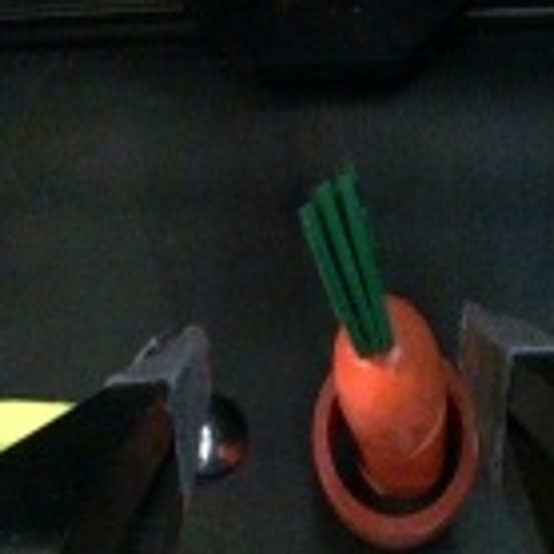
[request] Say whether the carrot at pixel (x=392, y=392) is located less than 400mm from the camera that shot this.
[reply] Yes.
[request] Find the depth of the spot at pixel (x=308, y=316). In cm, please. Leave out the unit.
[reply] 31.2
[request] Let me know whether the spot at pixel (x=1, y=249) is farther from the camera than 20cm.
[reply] Yes.
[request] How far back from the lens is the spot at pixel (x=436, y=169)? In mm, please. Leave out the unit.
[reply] 339
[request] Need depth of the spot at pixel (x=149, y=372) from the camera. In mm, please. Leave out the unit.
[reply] 119
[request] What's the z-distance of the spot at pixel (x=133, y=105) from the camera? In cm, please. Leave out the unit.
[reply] 40.0
